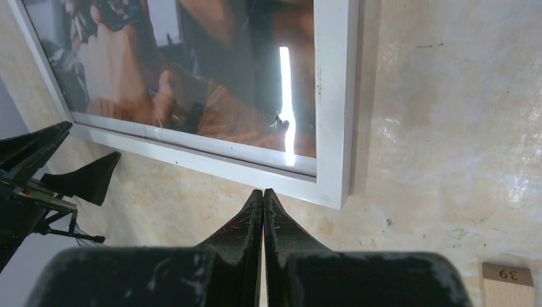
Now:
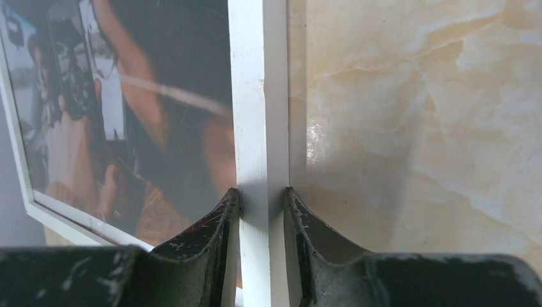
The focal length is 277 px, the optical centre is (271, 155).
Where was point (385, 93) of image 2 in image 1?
out of view
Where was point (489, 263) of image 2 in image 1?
on the gripper
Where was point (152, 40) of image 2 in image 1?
out of view
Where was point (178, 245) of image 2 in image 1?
on the gripper
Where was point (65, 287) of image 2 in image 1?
on the gripper
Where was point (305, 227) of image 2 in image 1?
on the gripper
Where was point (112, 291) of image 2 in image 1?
on the gripper
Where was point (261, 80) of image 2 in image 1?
out of view
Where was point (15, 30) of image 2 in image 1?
out of view
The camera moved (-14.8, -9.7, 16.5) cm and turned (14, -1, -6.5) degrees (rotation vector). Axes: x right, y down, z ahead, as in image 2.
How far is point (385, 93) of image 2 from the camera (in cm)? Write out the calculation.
Match in image 1: out of view, so can't triangulate
Estimated depth ≈ 11.0 cm
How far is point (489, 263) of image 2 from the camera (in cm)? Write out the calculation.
Match in image 1: it moves with the camera, so can't triangulate
Estimated depth ≈ 3.2 cm
